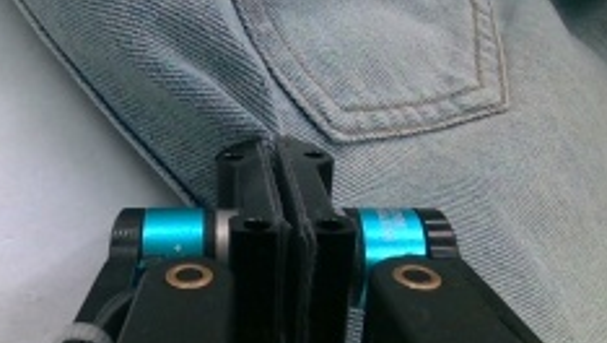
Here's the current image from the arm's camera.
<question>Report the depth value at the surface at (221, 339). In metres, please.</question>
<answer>The depth is 0.060 metres.</answer>
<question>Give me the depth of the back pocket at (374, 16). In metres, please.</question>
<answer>Roughly 0.174 metres.</answer>
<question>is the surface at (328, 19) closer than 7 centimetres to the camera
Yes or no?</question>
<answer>No.</answer>
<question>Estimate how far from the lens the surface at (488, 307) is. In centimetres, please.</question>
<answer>7.1 centimetres, roughly.</answer>
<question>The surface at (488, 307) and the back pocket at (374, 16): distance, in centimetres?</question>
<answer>Approximately 12.1 centimetres.</answer>
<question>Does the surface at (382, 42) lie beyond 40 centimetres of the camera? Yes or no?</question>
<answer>No.</answer>
